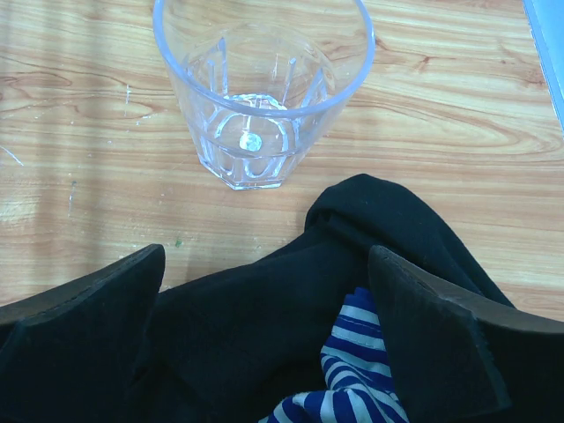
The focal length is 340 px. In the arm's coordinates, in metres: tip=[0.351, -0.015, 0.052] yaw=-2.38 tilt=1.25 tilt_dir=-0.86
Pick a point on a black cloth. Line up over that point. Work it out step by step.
Black cloth: pixel (264, 300)
Going straight down, the gripper lands at: (261, 259)
Gap right in the picture ≈ 0.000 m
Gap up in the picture ≈ -0.020 m
Picture right, in the arm's axes = (cos(yaw), sin(yaw)) = (cos(-2.38), sin(-2.38)) = (-0.724, -0.690)
Picture up, in the arm's axes = (-sin(yaw), cos(yaw)) = (0.690, -0.724)
Move = gap right × picture right + gap up × picture up = 0.000 × (-0.724, -0.690) + (-0.020) × (0.690, -0.724) = (-0.014, 0.014) m
New position = tip + move = (0.351, -0.015) + (-0.014, 0.014) = (0.337, -0.001) m
Length of the move = √((-0.014)² + 0.014²) = 0.01980 m
Lined up before the move (within 0.02 m)? 0.01980 < 0.02, so yes
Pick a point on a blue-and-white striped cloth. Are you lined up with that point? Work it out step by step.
Blue-and-white striped cloth: pixel (361, 380)
Going straight down, the gripper lands at: (261, 259)
Gap right in the picture ≈ 0.031 m
Gap up in the picture ≈ -0.049 m
Picture right, in the arm's axes = (cos(yaw), sin(yaw)) = (cos(-2.38), sin(-2.38)) = (-0.724, -0.690)
Picture up, in the arm's axes = (-sin(yaw), cos(yaw)) = (0.690, -0.724)
Move = gap right × picture right + gap up × picture up = 0.031 × (-0.724, -0.690) + (-0.049) × (0.690, -0.724) = (-0.056, 0.014) m
New position = tip + move = (0.351, -0.015) + (-0.056, 0.014) = (0.295, -0.001) m
Length of the move = √((-0.056)² + 0.014²) = 0.058 m
Lined up (within 0.02 m)? 0.058 ≥ 0.02, so no
